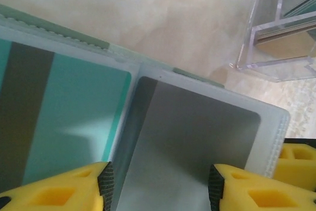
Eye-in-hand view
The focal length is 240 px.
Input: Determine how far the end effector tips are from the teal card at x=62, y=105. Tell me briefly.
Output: The teal card at x=62, y=105 is 4.7 cm away.
